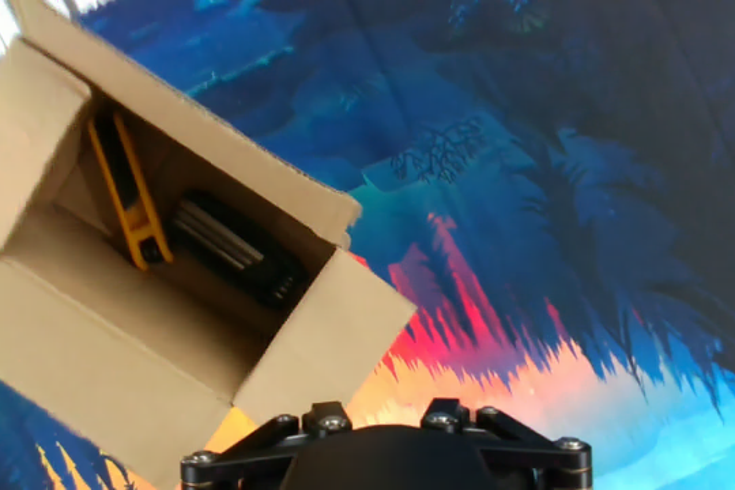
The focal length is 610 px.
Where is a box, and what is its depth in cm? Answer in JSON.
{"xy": [135, 349], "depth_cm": 33.4}
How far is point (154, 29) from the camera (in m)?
0.474
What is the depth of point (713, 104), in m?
0.487
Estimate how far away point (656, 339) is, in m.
0.492
